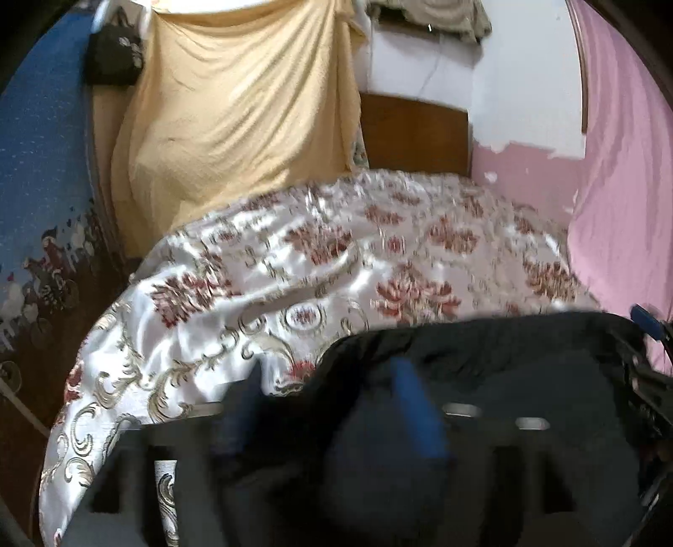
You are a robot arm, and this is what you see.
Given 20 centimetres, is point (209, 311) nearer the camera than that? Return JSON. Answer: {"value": false}
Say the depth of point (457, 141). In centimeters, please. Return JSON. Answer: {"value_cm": 126.9}
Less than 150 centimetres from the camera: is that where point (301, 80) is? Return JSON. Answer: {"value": true}
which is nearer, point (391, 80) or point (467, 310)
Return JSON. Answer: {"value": "point (467, 310)"}
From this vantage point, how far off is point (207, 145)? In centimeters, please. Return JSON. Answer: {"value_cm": 78.6}
